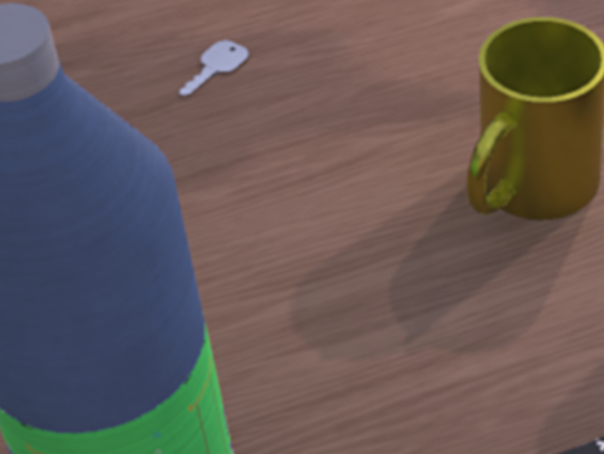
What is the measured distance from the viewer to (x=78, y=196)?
528 mm

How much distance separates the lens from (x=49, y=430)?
0.593 m

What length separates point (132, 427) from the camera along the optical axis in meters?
0.595

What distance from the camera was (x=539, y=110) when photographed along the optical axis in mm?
792

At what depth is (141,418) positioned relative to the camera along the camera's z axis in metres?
0.594

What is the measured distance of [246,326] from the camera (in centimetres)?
82.0

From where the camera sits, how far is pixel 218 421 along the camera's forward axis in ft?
2.128
